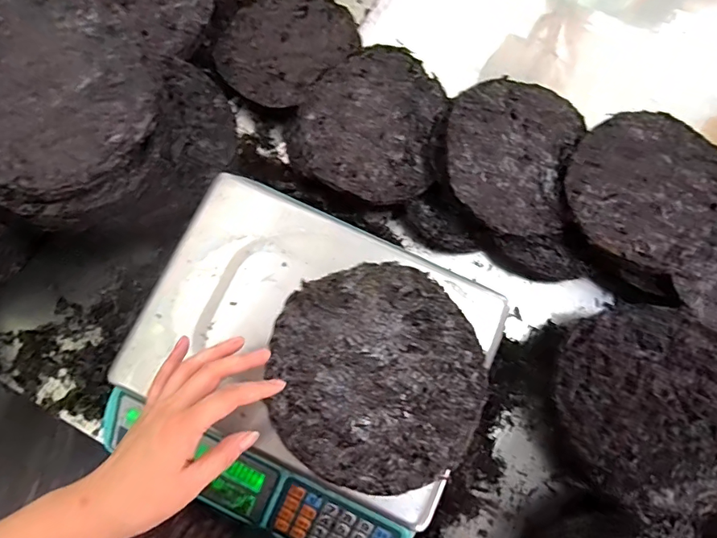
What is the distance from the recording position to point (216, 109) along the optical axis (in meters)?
0.555

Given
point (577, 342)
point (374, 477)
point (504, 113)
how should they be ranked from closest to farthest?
point (374, 477)
point (577, 342)
point (504, 113)

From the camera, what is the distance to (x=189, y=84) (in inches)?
21.51

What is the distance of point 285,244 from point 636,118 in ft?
1.564

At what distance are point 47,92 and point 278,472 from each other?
0.420 m

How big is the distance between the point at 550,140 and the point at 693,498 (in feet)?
1.455

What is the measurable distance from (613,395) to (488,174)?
29.5 cm

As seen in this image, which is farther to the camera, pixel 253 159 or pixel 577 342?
pixel 253 159

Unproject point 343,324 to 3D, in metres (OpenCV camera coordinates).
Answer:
(-0.015, 0.052, 0.435)

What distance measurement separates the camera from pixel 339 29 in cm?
65.2

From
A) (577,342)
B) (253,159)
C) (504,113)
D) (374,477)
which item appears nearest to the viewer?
(374,477)

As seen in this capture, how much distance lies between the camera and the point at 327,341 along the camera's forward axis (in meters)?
0.431

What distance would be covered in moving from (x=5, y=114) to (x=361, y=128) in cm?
37.6

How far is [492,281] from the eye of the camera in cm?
63.6

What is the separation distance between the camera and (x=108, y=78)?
17.45 inches

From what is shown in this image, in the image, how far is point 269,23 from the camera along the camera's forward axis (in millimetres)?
678

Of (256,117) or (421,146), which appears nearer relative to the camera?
(421,146)

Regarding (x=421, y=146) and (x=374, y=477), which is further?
(x=421, y=146)

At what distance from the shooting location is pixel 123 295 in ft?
2.024

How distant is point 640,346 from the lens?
532 millimetres

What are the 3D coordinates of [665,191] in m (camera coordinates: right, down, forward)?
(0.376, -0.095, 0.565)

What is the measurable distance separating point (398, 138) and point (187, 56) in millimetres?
334

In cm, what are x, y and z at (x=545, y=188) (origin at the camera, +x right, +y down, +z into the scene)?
(23.8, -10.3, 58.7)
